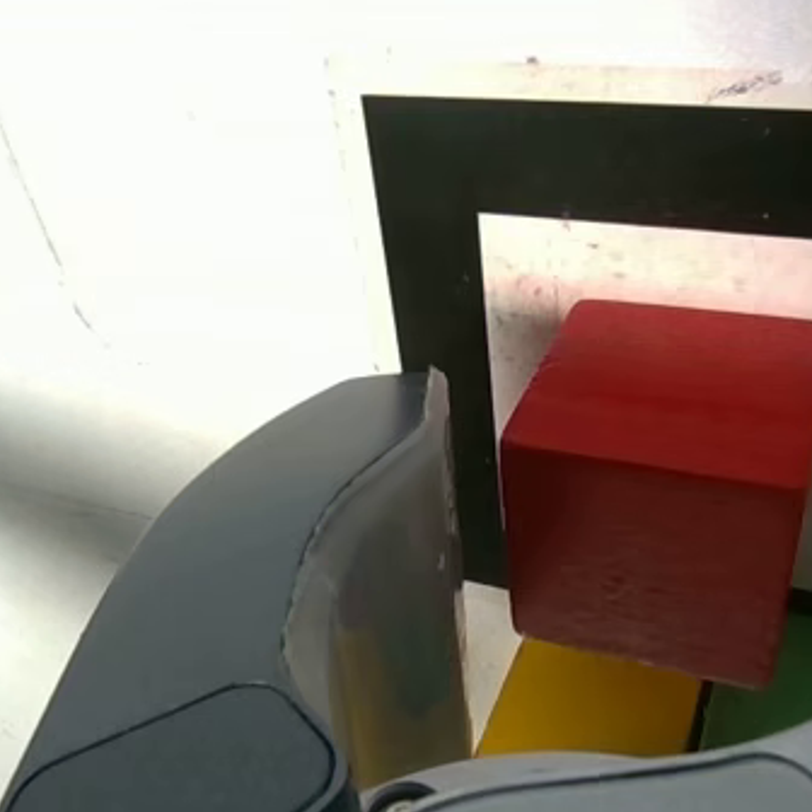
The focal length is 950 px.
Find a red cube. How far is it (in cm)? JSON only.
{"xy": [656, 455], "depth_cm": 12.5}
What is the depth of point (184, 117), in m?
0.163
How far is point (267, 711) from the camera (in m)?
0.074
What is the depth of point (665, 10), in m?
0.123
